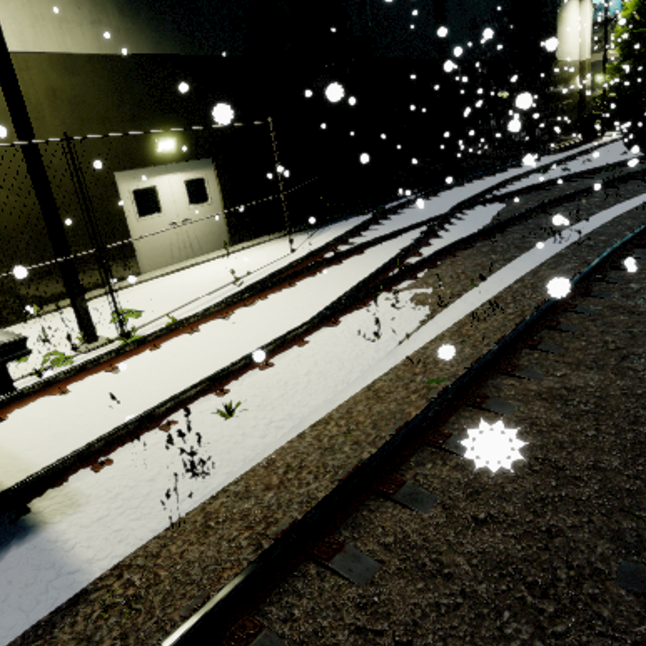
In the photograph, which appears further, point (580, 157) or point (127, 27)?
point (580, 157)

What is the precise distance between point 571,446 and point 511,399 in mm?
834

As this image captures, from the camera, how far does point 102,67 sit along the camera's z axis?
39.9ft

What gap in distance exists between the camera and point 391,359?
641cm

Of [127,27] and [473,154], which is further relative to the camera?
[473,154]

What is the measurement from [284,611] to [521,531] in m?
1.52

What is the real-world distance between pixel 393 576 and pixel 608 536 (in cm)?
130

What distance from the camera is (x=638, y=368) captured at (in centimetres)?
502

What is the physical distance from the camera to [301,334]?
6.94 meters

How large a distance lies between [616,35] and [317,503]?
41.2 m

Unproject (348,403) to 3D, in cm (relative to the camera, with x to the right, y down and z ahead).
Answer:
(26, 83, 543)

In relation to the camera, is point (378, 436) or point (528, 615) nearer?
point (528, 615)

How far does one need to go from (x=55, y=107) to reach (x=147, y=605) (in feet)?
37.4

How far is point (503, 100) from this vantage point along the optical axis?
28397 millimetres

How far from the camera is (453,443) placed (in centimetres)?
421

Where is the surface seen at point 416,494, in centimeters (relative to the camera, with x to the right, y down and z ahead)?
(65, 121, 370)

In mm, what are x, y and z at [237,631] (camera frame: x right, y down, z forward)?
(-450, 1637, 2786)

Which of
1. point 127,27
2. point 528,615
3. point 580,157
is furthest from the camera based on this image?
point 580,157

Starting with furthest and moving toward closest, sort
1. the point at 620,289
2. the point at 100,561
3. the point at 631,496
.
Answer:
1. the point at 620,289
2. the point at 100,561
3. the point at 631,496

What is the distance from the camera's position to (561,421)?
14.3 ft

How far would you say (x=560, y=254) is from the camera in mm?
9599

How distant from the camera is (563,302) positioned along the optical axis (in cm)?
670

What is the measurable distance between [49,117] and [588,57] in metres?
37.5
